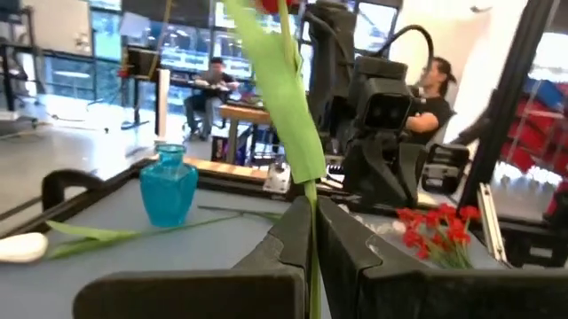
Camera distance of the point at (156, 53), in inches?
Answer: It's roughly 141.4 in from the lens.
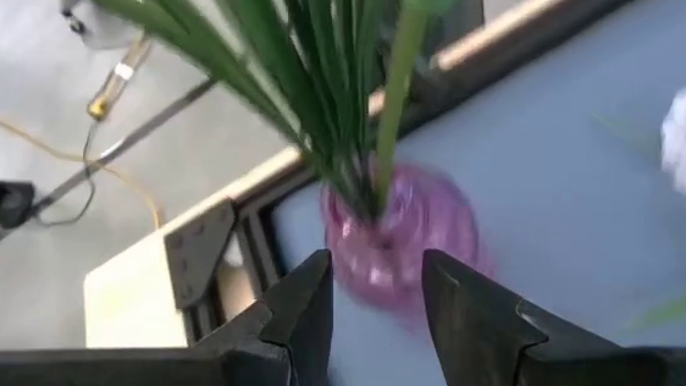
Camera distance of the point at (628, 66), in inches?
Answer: It's roughly 9.2 in from the lens.
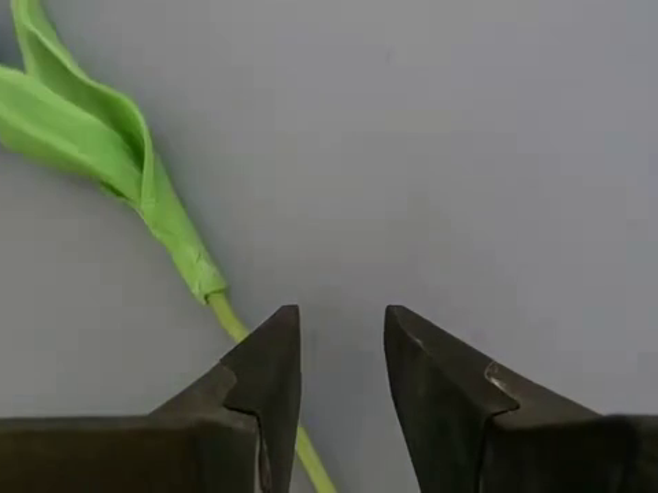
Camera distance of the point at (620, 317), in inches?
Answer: It's roughly 5.1 in from the lens.
